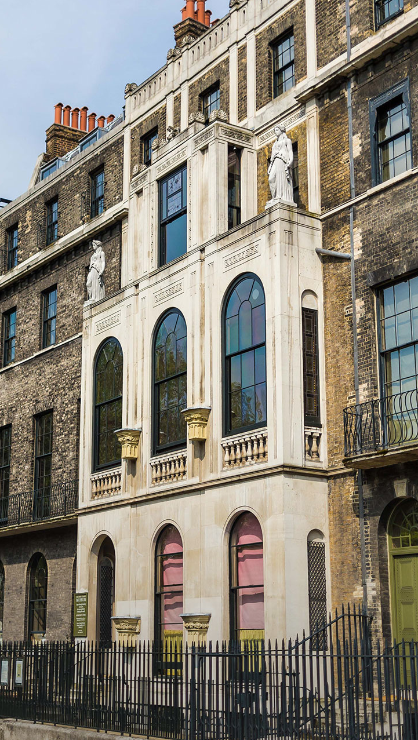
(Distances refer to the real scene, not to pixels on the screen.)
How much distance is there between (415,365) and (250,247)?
444 centimetres

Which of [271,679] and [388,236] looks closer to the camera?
[271,679]

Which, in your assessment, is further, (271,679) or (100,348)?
(100,348)

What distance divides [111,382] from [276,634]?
29.0ft

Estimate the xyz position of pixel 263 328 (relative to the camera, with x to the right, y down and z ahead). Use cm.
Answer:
(106, -80, 1848)

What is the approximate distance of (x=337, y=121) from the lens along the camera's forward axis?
1930cm

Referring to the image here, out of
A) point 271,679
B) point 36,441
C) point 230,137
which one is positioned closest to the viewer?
point 271,679

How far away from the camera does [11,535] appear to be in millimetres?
28682

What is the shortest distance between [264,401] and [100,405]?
6726 millimetres

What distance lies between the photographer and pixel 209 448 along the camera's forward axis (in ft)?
63.1

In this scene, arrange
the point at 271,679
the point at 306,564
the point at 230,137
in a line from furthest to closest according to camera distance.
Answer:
1. the point at 230,137
2. the point at 306,564
3. the point at 271,679

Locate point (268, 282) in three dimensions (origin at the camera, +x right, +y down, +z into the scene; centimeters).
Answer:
(114, -169, 1836)

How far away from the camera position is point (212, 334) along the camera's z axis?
19679 millimetres

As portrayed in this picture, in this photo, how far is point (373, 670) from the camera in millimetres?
11479

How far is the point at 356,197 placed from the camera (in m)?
18.3

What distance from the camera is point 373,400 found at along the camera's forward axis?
17141 millimetres

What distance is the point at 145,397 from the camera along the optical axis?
21.7 metres

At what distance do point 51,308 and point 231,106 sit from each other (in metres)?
9.84

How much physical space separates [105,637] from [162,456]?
5414 mm

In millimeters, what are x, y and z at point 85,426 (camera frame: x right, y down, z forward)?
(-3125, 1423, 24030)

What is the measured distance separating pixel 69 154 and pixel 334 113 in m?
14.6

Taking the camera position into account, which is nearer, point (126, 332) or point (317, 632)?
point (317, 632)

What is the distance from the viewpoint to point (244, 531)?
18240 millimetres
